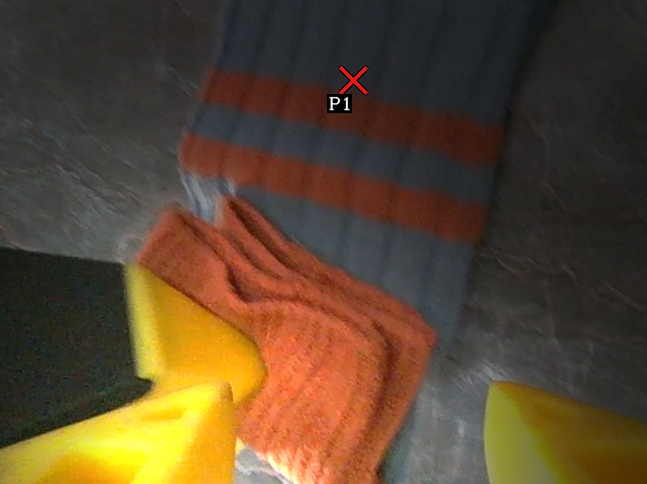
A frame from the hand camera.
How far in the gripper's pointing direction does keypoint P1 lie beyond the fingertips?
3.3 inches
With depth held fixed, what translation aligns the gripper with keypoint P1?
left by 0.1 inches and up by 1.3 inches
